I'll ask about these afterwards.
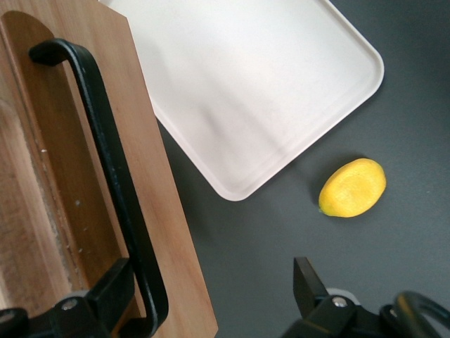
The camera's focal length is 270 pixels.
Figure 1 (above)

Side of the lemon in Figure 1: right.
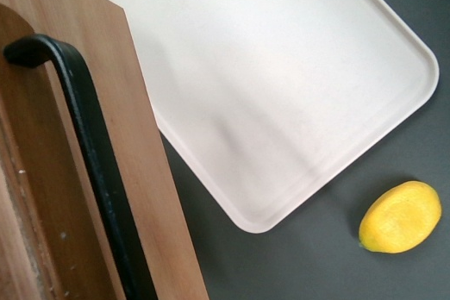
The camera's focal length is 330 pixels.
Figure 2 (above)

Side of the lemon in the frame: right.
